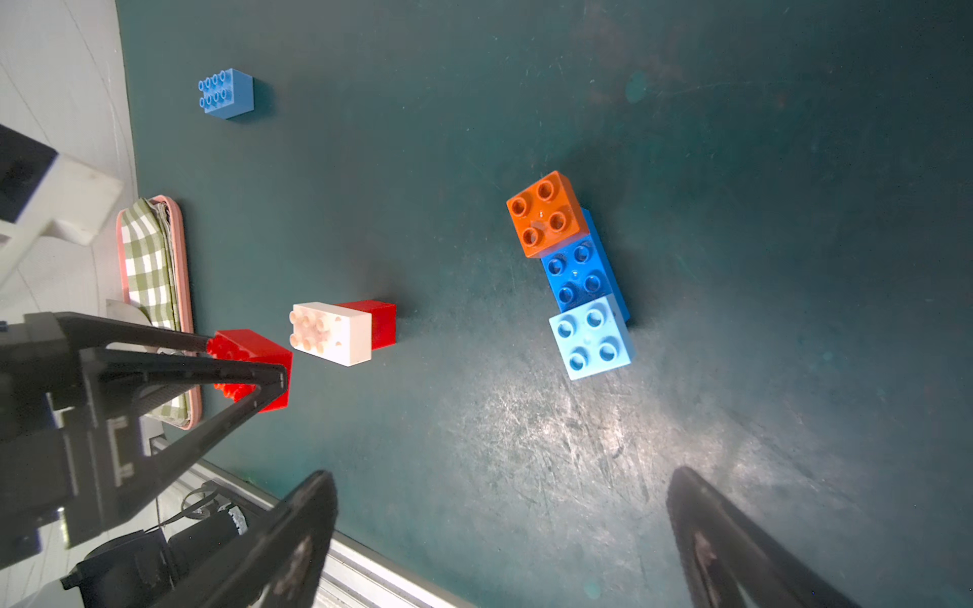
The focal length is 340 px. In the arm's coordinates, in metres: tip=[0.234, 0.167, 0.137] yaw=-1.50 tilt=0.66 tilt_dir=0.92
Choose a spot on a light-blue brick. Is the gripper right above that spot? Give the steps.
Light-blue brick: pixel (589, 336)
Where the gripper would land: (598, 380)
Offset right in the image ~ 0.004 m
Offset up in the image ~ 0.031 m
Image right, in the arm's axes = (cos(yaw), sin(yaw)) = (cos(-1.50), sin(-1.50)) = (0.071, -0.997)
Image up, in the arm's axes = (-sin(yaw), cos(yaw)) = (0.997, 0.071)
Move = offset right * image right + offset up * image up = 0.004 * (0.071, -0.997) + 0.031 * (0.997, 0.071) = (0.031, -0.002) m
Goal = tip + move = (0.234, 0.167) + (0.031, -0.002) = (0.265, 0.165) m
Distance to move = sqrt(0.031**2 + (-0.002)**2) = 0.031 m
Lined up (within 0.02 m)? 0.031 >= 0.02, so no
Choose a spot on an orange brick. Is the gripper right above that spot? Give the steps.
Orange brick: pixel (546, 214)
Where the gripper would land: (598, 380)
Offset right in the image ~ -0.019 m
Offset up in the image ~ 0.089 m
Image right, in the arm's axes = (cos(yaw), sin(yaw)) = (cos(-1.50), sin(-1.50)) = (0.071, -0.997)
Image up, in the arm's axes = (-sin(yaw), cos(yaw)) = (0.997, 0.071)
Move = offset right * image right + offset up * image up = -0.019 * (0.071, -0.997) + 0.089 * (0.997, 0.071) = (0.087, 0.025) m
Goal = tip + move = (0.234, 0.167) + (0.087, 0.025) = (0.321, 0.192) m
Distance to move = sqrt(0.087**2 + 0.025**2) = 0.091 m
Lined up (within 0.02 m)? 0.091 >= 0.02, so no
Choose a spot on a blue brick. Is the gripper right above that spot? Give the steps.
Blue brick: pixel (577, 273)
Where the gripper would land: (598, 380)
Offset right in the image ~ -0.008 m
Offset up in the image ~ 0.061 m
Image right, in the arm's axes = (cos(yaw), sin(yaw)) = (cos(-1.50), sin(-1.50)) = (0.071, -0.997)
Image up, in the arm's axes = (-sin(yaw), cos(yaw)) = (0.997, 0.071)
Move = offset right * image right + offset up * image up = -0.008 * (0.071, -0.997) + 0.061 * (0.997, 0.071) = (0.060, 0.012) m
Goal = tip + move = (0.234, 0.167) + (0.060, 0.012) = (0.294, 0.179) m
Distance to move = sqrt(0.060**2 + 0.012**2) = 0.061 m
Lined up (within 0.02 m)? 0.061 >= 0.02, so no
